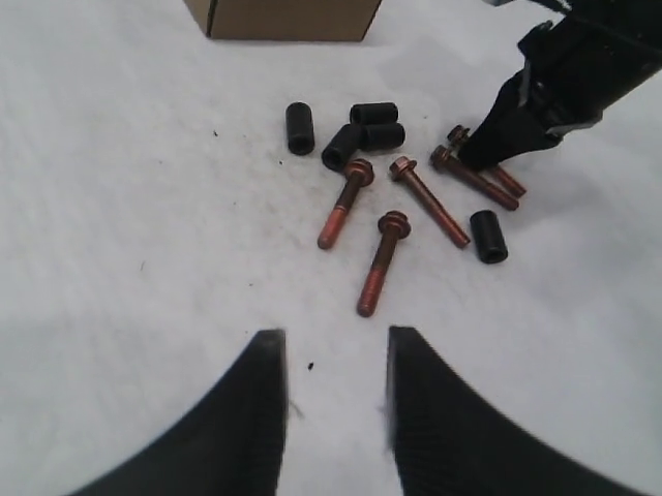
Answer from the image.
What is the distance between the camera and the lone sleeve?
Answer:
The lone sleeve is at a depth of 30.7 centimeters.
How wide do my fingers need to spread to hold the lone sleeve?
Answer:
The width across the lone sleeve works out to 1.7 centimeters.
Roughly how long would you say the lone sleeve is?
Answer:
Judging from the image, the lone sleeve is about 3.4 centimeters long.
